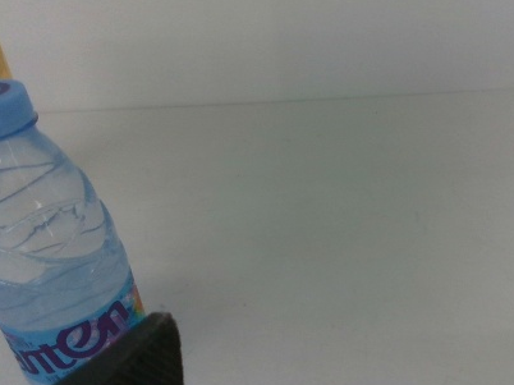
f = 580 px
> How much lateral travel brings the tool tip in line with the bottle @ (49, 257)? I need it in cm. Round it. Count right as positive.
-13
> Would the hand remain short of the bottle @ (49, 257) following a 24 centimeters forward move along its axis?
no
